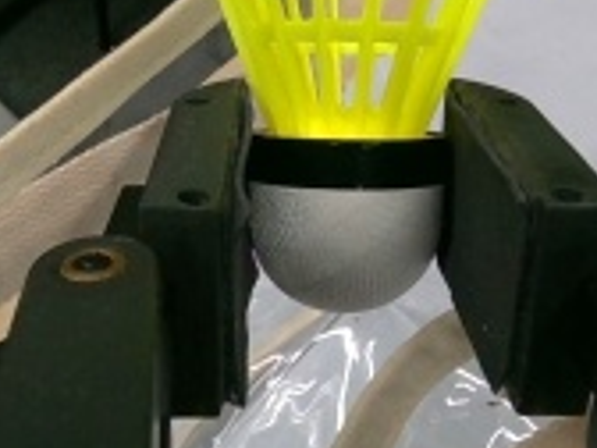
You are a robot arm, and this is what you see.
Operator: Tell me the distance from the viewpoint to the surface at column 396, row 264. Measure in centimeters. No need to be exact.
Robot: 10 cm.
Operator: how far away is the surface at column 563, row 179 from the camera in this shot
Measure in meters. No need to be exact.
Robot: I'd say 0.08 m.
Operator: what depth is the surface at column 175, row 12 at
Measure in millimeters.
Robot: About 153 mm from the camera.
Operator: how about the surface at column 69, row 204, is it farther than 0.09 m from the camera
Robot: Yep
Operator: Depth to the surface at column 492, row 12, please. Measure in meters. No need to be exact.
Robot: Somewhere near 0.42 m.
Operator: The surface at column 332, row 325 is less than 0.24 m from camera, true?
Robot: Nope
